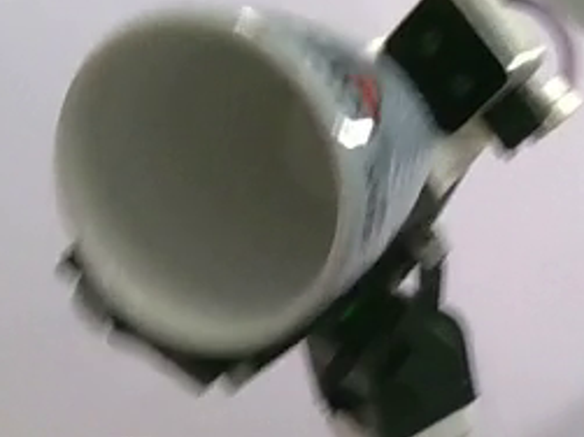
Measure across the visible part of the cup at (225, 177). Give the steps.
Physical span ≈ 7.8 cm
Edge pixels: (147, 335), (304, 21)
Apparent span = √((304 - 147)² + (335 - 21)²) = 351 px
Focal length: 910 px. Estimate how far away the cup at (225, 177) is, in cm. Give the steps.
Distance from the camera = focal length · physical span / apparent span = 910 · 7.8 / 351 = 20.2 cm
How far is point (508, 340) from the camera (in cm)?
82.3
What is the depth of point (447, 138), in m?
0.329
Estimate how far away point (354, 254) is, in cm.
19.0
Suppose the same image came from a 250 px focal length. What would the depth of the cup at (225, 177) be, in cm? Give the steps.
Distance from the camera = focal length · physical span / apparent span = 250 · 7.8 / 351 = 5.6 cm
